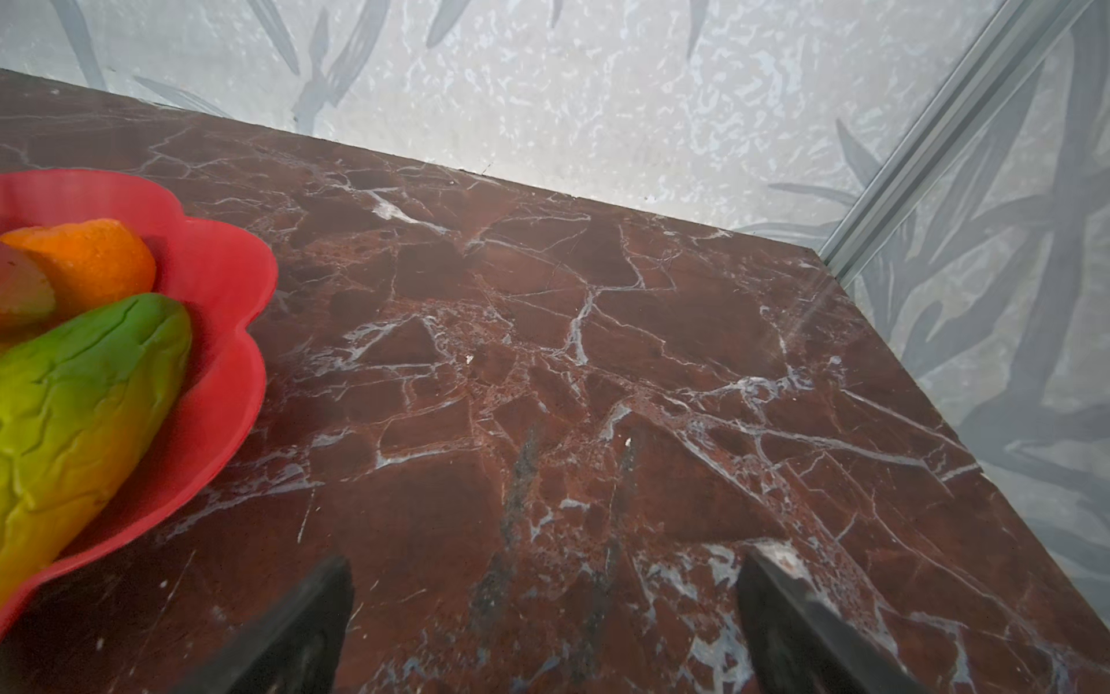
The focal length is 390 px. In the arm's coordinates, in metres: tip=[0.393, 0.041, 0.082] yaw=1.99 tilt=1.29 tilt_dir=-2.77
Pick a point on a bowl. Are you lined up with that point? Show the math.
Bowl: pixel (235, 282)
Going straight down, the gripper lands at: (501, 650)
Offset right in the image ≈ -0.139 m
Offset up in the image ≈ 0.123 m
Image right, in the arm's axes = (cos(yaw), sin(yaw)) = (cos(1.99), sin(1.99)) = (-0.407, 0.913)
Image up, in the arm's axes = (-sin(yaw), cos(yaw)) = (-0.913, -0.407)
Move = offset right × image right + offset up × image up = -0.139 × (-0.407, 0.913) + 0.123 × (-0.913, -0.407) = (-0.056, -0.177) m
New position = tip + move = (0.393, 0.041) + (-0.056, -0.177) = (0.337, -0.136) m
Distance to move = √((-0.056)² + (-0.177)²) = 0.186 m
Lined up (within 0.02 m)? 0.186 ≥ 0.02, so no
